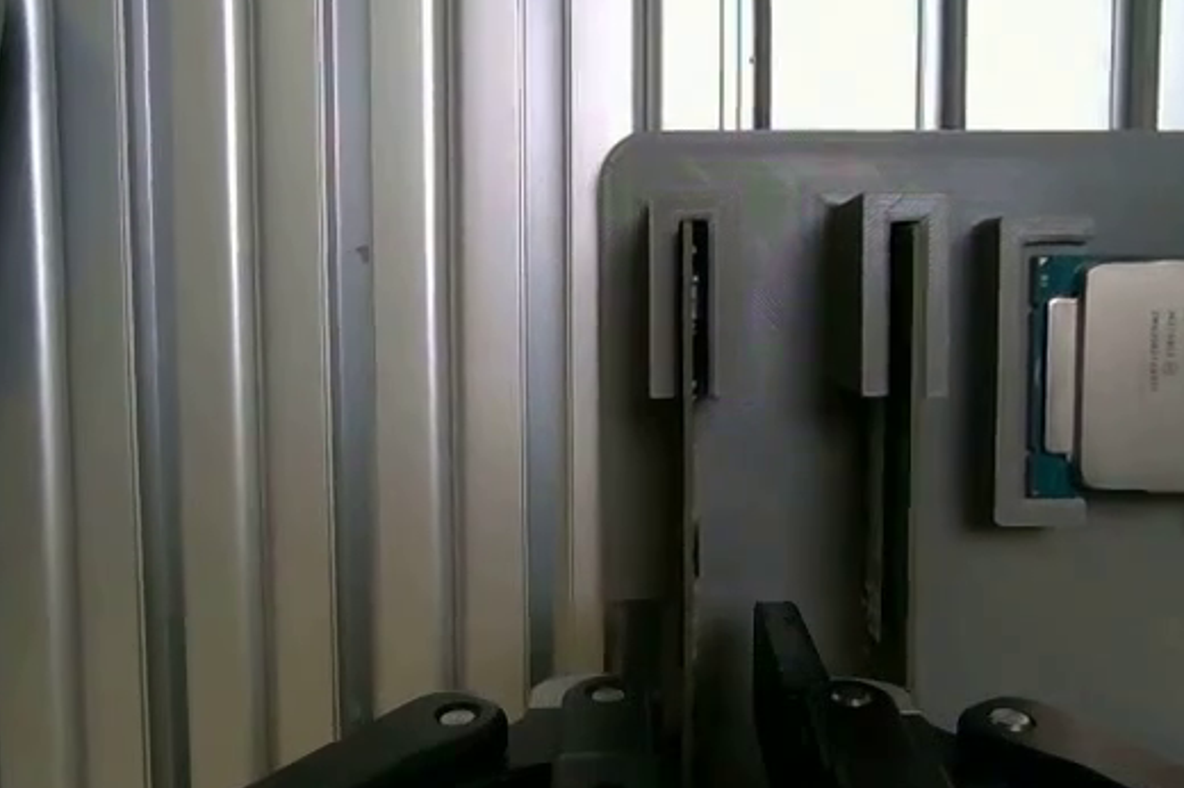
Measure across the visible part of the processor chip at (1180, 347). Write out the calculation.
Real size ~ 4.2 cm
Edges: (1180, 260), (1180, 490)
Size in pixels = 490 - 260 = 230 px
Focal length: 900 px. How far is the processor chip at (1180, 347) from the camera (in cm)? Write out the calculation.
Distance = focal length * real size / size in pixels = 900 * 4.2 / 230 = 16.4 cm
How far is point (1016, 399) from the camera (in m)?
0.166
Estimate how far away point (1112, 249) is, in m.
0.175
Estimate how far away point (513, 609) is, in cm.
18.7
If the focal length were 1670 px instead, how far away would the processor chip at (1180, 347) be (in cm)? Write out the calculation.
Distance = focal length * real size / size in pixels = 1670 * 4.2 / 230 = 30.5 cm
